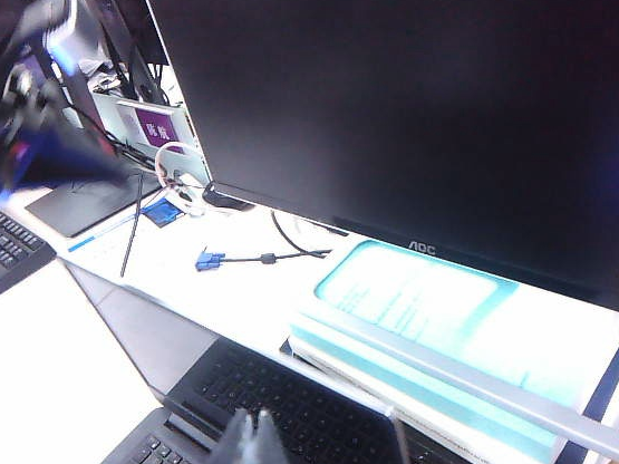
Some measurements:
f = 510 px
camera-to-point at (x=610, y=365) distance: 44 centimetres.
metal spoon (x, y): Not found.
